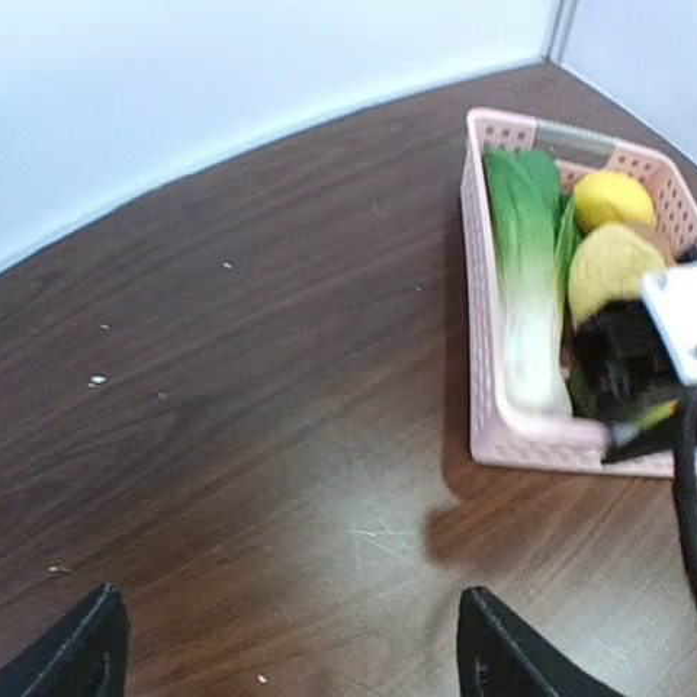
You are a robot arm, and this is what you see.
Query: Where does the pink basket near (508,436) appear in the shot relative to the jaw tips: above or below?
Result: above
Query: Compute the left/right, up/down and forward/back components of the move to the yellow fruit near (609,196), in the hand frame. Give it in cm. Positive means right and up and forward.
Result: 25.5, 7.8, 28.5
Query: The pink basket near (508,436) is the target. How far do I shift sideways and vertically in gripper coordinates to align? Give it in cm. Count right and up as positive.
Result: 11.8, -5.0
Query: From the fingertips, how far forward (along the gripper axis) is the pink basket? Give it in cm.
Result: 14.5
